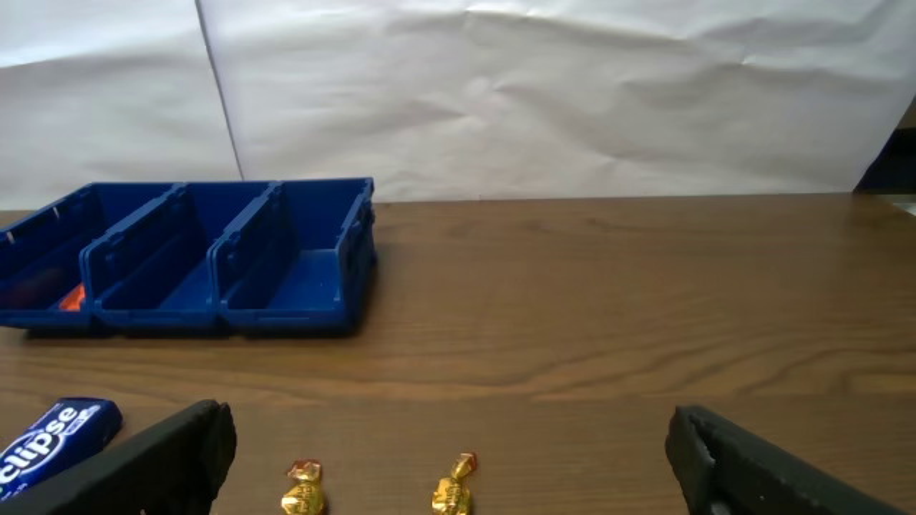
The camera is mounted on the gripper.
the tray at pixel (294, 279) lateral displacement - Left: 6.4 inches.
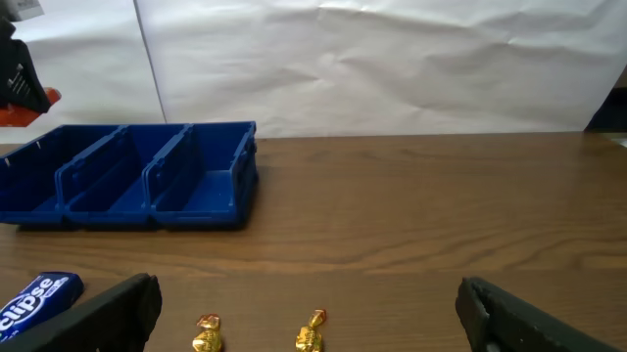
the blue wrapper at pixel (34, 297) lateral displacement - Left: 9.5 inches.
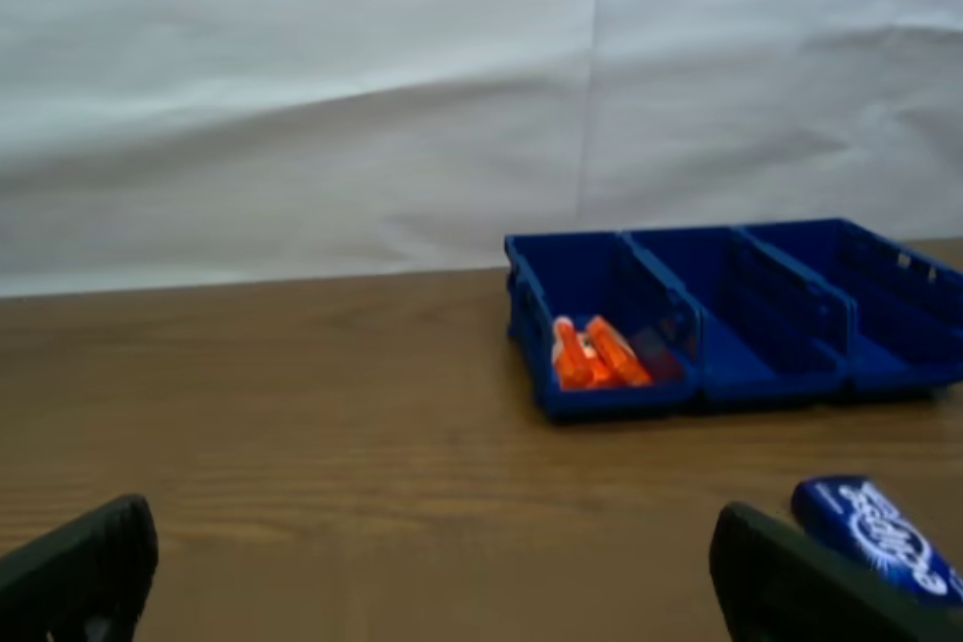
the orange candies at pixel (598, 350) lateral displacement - Right: 4.4 inches.
